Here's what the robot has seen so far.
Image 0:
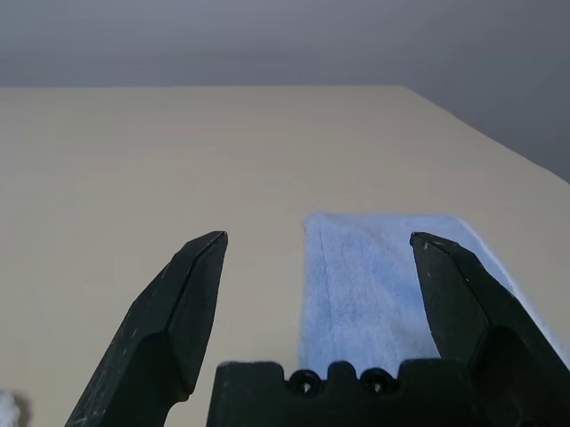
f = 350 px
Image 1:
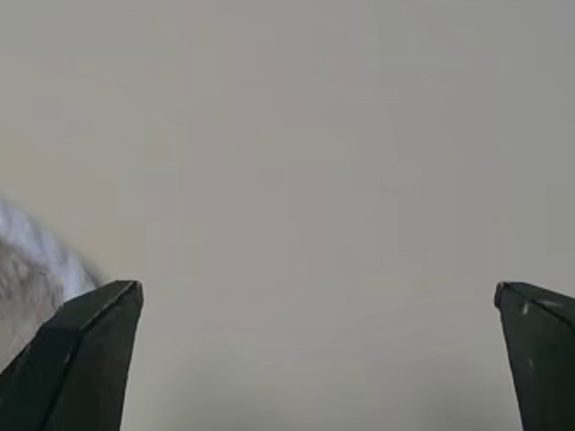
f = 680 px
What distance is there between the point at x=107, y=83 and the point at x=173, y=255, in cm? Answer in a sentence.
The point at x=107, y=83 and the point at x=173, y=255 are 7.5cm apart.
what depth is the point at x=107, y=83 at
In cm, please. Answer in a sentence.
The depth of the point at x=107, y=83 is 24.6cm.
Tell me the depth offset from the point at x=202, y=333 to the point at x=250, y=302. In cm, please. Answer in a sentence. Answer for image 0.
How much farther the point at x=250, y=302 is than the point at x=202, y=333 from the camera: 14.1cm.
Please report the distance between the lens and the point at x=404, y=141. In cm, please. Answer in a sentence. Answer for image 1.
Seen from the camera, the point at x=404, y=141 lies at a depth of 26.4cm.
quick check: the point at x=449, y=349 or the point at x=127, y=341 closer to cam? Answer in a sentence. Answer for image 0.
Out of the point at x=449, y=349 and the point at x=127, y=341, closest to the camera is the point at x=127, y=341.
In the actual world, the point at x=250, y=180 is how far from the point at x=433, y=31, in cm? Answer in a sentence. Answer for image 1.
As the crow flies, the point at x=250, y=180 to the point at x=433, y=31 is 12.1cm.
